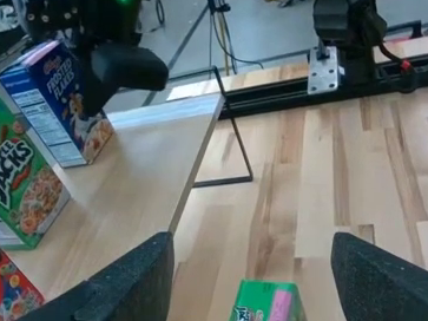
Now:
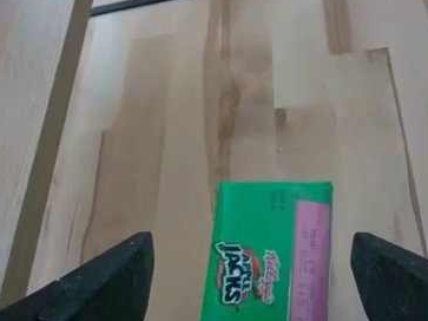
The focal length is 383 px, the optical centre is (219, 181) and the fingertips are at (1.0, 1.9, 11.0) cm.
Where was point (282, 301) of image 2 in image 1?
out of view
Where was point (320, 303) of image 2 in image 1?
out of view
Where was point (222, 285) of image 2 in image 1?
out of view
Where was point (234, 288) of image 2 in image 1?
out of view
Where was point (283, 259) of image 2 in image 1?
[265, 314]
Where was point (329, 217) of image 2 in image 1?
[290, 300]
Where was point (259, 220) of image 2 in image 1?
[256, 296]
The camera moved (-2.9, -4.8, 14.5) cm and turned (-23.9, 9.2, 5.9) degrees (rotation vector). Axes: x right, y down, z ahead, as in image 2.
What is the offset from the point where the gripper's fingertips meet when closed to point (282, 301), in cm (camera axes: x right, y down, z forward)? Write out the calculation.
Same point in image 1: out of view, so can't triangulate
Depth ~ 11.5 cm
Right of the camera = (x - centre x) * depth / focal length = (282 - 219) * 11.5 / 383 = 1.9 cm
Down from the camera = (y - centre y) * depth / focal length = (301 - 181) * 11.5 / 383 = 3.6 cm
From the fingertips = (right, down, depth) - fingertips = (1.9, 3.6, 11.5) - (1.0, 1.9, 11.0) = (0.9, 1.7, 0.5) cm
Between the fingers? maybe
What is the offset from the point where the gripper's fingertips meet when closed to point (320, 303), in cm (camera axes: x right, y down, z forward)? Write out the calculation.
Same point in image 1: out of view, so can't triangulate
Depth ~ 11.5 cm
Right of the camera = (x - centre x) * depth / focal length = (320 - 219) * 11.5 / 383 = 3.0 cm
Down from the camera = (y - centre y) * depth / focal length = (303 - 181) * 11.5 / 383 = 3.7 cm
From the fingertips = (right, down, depth) - fingertips = (3.0, 3.7, 11.5) - (1.0, 1.9, 11.0) = (2.0, 1.8, 0.5) cm
Between the fingers? no
